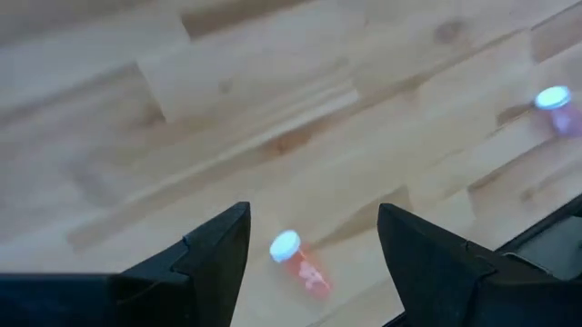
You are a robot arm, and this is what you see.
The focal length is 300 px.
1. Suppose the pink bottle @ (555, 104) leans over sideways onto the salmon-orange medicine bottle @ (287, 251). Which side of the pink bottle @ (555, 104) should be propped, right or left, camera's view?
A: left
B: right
A: left
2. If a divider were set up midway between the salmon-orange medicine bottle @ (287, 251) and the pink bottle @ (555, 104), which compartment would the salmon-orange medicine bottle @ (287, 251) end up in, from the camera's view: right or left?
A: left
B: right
A: left
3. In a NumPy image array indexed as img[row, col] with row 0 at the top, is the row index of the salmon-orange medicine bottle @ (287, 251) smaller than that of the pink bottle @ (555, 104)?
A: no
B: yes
A: no
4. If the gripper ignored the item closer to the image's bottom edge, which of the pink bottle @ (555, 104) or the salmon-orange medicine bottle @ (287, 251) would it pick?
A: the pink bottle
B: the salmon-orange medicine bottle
A: the pink bottle
